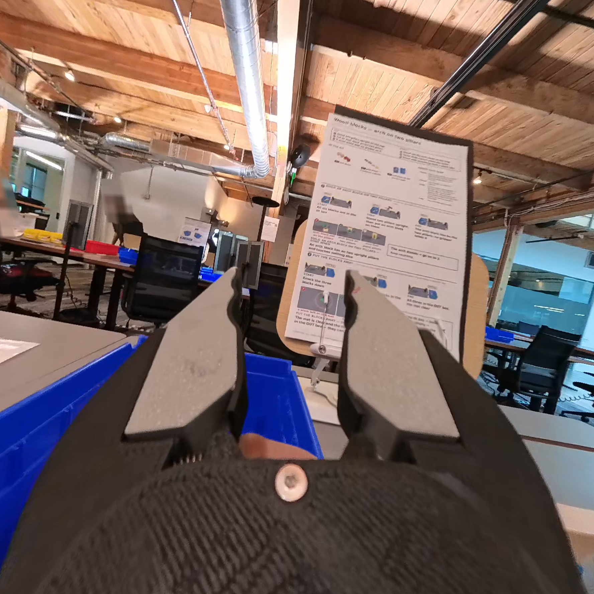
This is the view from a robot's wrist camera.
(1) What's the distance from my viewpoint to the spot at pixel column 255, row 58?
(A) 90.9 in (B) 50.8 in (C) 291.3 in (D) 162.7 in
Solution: (A)
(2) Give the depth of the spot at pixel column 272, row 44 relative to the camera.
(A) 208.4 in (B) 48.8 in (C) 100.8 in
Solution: (C)
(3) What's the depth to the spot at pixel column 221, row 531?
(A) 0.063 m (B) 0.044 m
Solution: (B)
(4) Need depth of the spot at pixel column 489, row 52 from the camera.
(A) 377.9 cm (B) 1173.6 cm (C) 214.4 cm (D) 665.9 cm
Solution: (C)
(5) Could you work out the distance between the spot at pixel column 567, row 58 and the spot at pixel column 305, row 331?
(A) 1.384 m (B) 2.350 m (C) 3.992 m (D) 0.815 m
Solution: (C)
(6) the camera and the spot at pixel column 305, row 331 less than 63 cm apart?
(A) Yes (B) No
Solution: (A)
